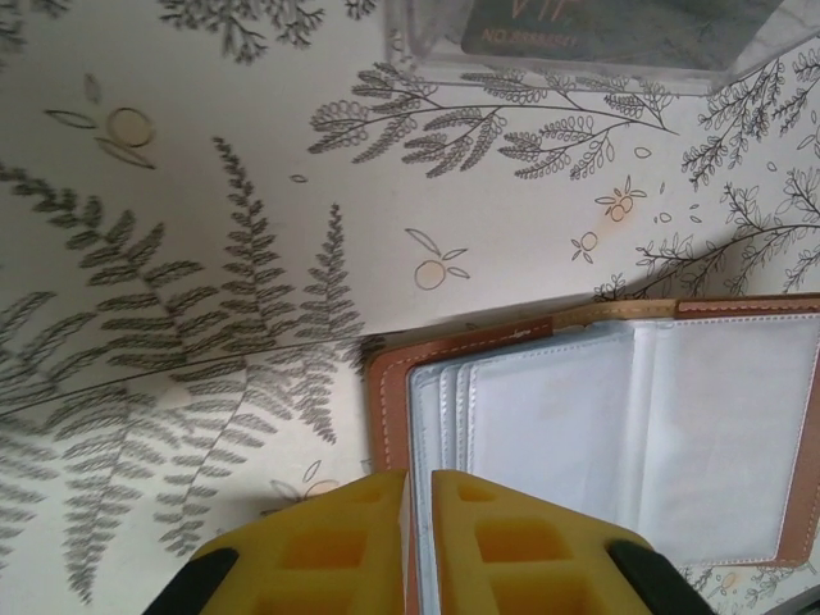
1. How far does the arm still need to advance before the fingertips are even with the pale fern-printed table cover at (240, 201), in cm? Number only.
3.8
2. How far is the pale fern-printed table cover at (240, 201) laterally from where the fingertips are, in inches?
1.6 left
